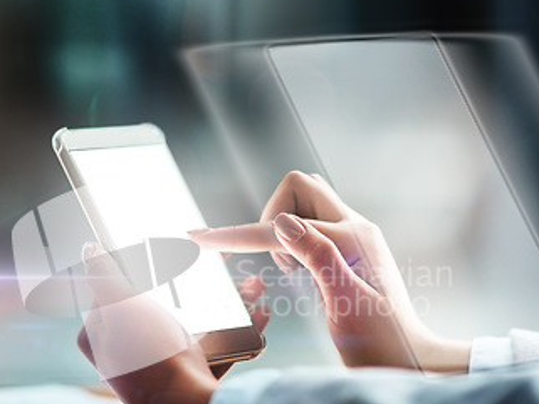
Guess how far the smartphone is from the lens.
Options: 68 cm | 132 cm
68 cm
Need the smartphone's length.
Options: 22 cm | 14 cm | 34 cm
14 cm
